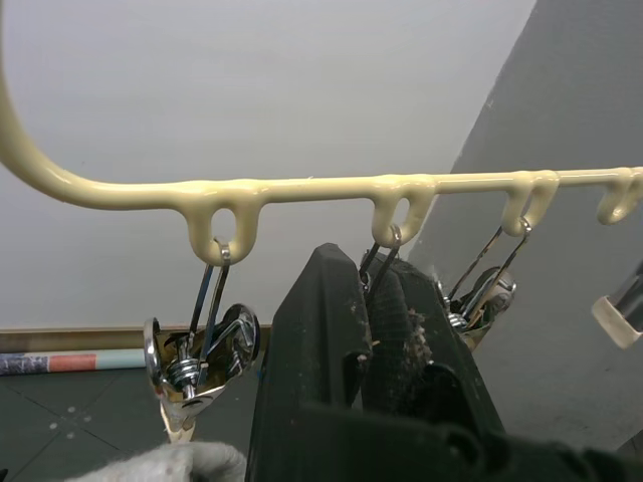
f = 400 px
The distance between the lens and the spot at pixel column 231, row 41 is 58.6 centimeters.
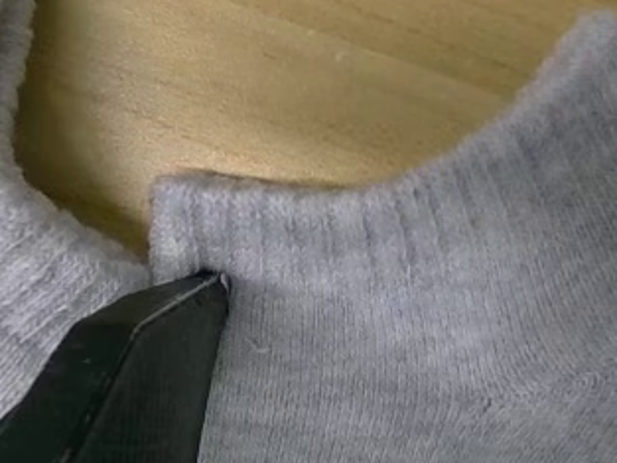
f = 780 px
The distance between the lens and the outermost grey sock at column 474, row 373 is 10.1 centimeters.
